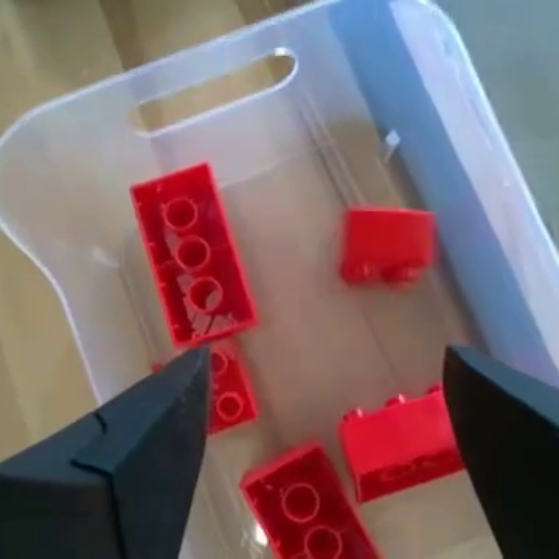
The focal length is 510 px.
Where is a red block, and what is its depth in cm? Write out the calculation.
Location: (193, 256)
Edges: (167, 176), (218, 337)
Size in pixels = √((218 - 167)² + (337 - 176)²) = 169 px
Real size ≈ 6.3 cm
Depth = focal length · real size / size in pixels = 510 · 6.3 / 169 = 19.0 cm
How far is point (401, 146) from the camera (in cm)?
21.4
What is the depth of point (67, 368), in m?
0.205
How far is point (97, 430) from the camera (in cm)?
6.9
